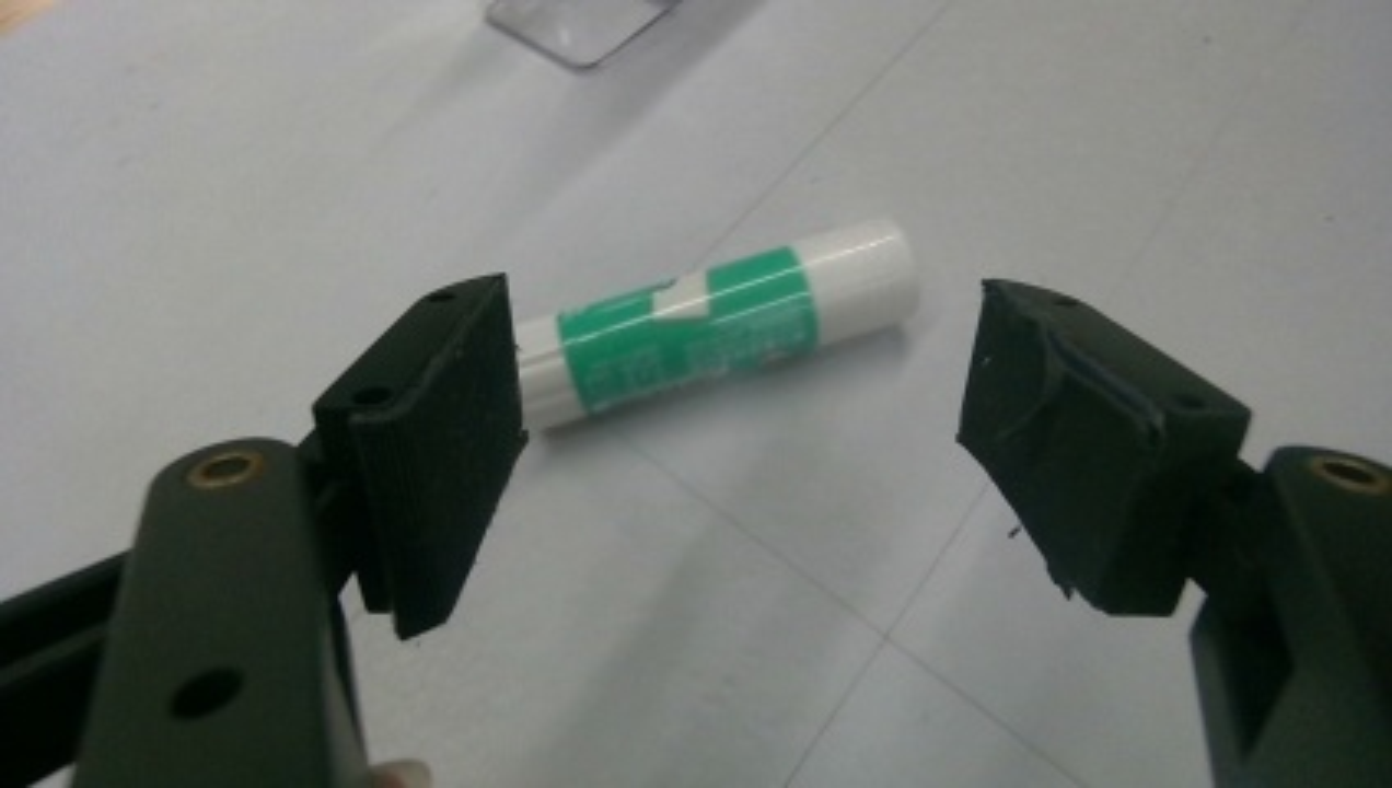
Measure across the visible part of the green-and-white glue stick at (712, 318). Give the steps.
Actual size ~ 2.4 cm
Edge pixels: (699, 272), (729, 373)
Size in pixels = sqrt((729 - 699)**2 + (373 - 272)**2) = 105 px
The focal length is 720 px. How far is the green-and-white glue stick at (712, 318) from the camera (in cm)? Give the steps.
Depth = focal length * actual size / size in pixels = 720 * 2.4 / 105 = 16.5 cm
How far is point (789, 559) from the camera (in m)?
0.156
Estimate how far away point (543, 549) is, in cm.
16.3
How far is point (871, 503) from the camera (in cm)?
16.0
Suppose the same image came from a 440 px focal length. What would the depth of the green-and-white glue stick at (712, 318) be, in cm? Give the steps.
Depth = focal length * actual size / size in pixels = 440 * 2.4 / 105 = 10.1 cm
